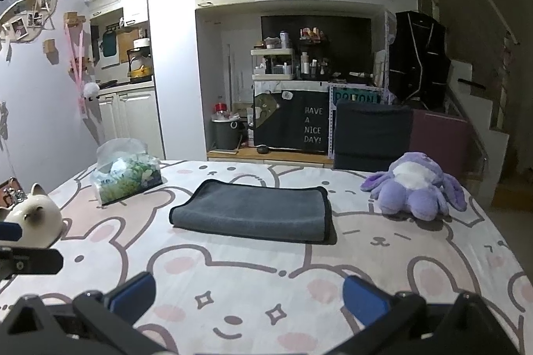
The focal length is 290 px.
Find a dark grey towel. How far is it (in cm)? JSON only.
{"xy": [218, 207], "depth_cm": 59.9}
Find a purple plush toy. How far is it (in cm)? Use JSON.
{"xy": [411, 186], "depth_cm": 53.2}
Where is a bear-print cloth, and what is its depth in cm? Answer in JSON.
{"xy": [227, 294], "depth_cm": 40.5}
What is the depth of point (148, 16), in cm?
197.4
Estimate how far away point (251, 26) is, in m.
2.250
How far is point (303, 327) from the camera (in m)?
0.346
